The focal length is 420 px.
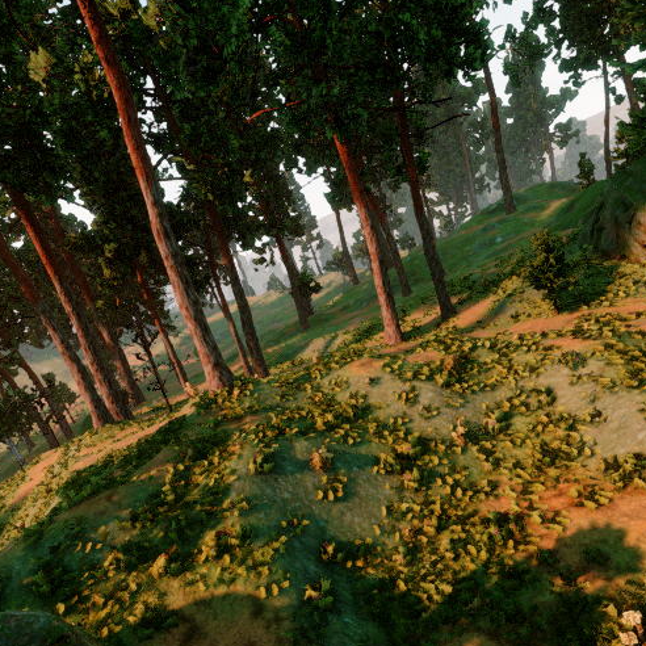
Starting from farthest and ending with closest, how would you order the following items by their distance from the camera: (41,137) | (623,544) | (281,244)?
(281,244) → (41,137) → (623,544)

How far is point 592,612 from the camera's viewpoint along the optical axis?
6.71 meters

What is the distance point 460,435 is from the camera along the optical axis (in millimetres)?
12045

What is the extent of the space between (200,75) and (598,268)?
70.1ft

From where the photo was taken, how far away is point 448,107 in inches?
2959

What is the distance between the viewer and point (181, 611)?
7891mm

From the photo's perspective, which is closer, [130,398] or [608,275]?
[608,275]

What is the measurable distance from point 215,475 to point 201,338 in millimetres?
5985

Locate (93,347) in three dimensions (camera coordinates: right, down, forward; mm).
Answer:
(-15720, 1773, 28955)

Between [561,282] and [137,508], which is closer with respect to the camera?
[137,508]

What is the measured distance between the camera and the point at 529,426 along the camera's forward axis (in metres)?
11.9

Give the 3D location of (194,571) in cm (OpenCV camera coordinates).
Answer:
(-278, 542, 870)

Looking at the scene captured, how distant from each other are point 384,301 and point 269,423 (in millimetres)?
11819

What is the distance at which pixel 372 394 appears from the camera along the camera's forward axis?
14.3m

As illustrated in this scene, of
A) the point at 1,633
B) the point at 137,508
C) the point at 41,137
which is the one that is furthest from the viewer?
the point at 41,137

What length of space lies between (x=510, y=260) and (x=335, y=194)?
52.8 ft

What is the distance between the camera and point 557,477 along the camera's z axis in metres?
10.1

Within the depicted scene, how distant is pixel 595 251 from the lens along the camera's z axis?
2108cm

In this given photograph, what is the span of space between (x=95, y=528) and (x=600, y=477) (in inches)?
481

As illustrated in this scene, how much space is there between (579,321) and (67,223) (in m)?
62.9

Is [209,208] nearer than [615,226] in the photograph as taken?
No

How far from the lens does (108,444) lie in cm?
1988

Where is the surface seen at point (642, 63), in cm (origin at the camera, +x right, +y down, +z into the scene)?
(1405, -1128, 1942)
